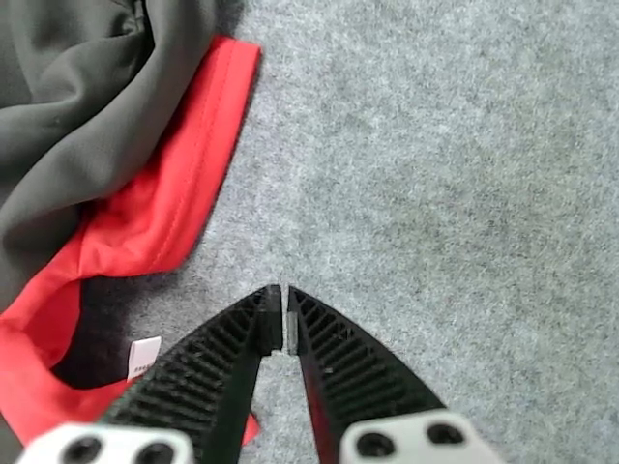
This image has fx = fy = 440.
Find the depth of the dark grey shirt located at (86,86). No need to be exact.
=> 6 inches
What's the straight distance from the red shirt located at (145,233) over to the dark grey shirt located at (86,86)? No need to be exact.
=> 2 inches
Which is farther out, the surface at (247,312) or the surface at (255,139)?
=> The surface at (255,139)
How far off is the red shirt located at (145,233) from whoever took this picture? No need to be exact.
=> 7 inches
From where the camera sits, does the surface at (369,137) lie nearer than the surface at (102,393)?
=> No
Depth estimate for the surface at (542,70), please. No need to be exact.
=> 7 inches
